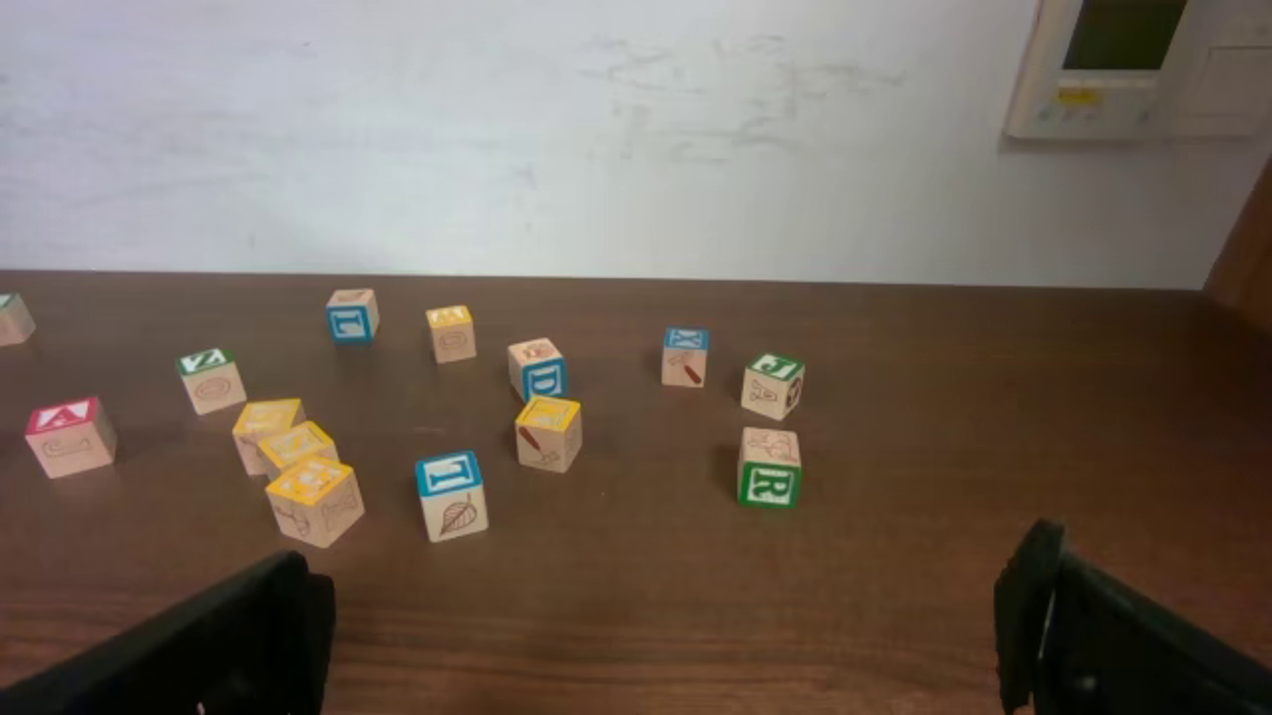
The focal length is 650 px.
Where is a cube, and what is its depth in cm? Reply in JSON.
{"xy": [448, 475], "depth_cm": 32.4}
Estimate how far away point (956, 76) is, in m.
0.54
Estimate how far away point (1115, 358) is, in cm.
51.0
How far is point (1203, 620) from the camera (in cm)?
29.6
